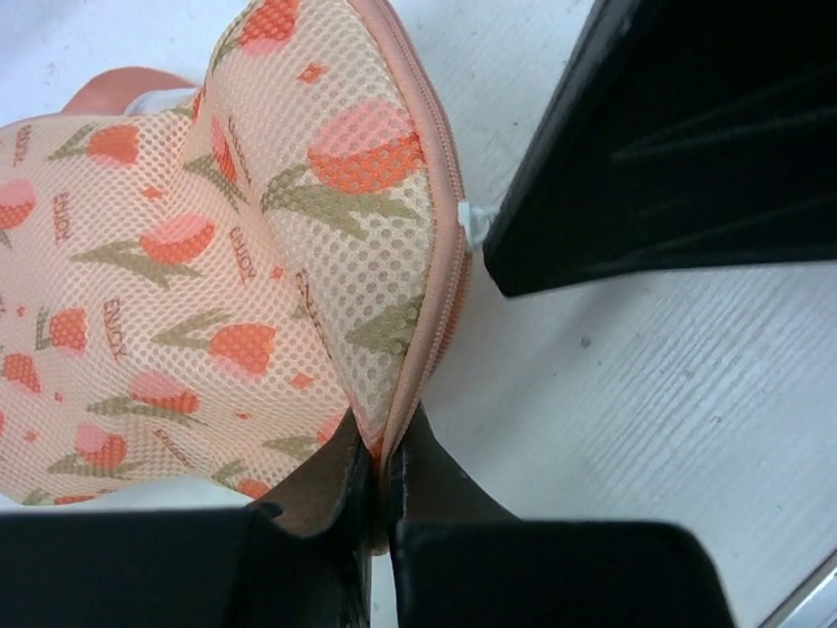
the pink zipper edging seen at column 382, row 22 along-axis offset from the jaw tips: 5 centimeters
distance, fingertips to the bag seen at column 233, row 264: 8 centimeters
